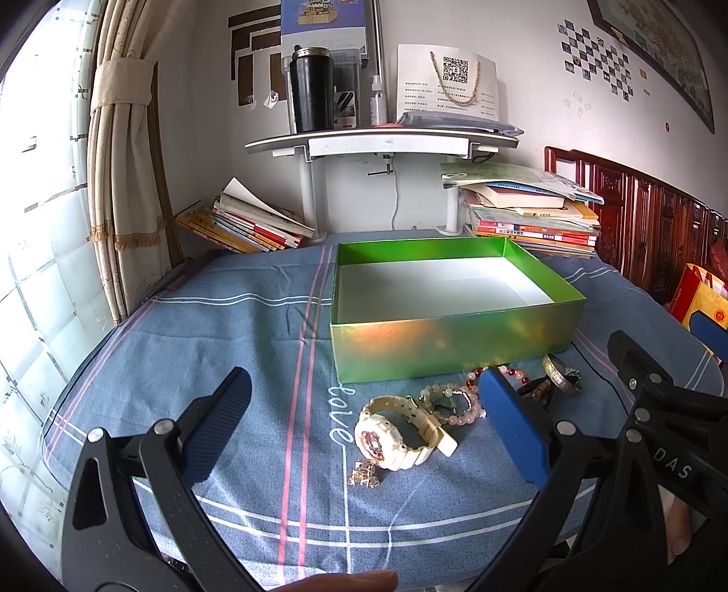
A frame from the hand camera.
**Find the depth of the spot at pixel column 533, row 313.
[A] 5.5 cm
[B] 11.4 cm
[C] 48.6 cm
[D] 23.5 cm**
[D]

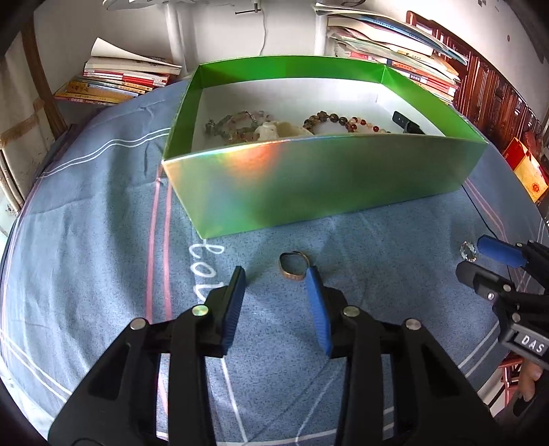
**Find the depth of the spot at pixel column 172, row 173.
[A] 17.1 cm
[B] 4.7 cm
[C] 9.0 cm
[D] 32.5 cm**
[C]

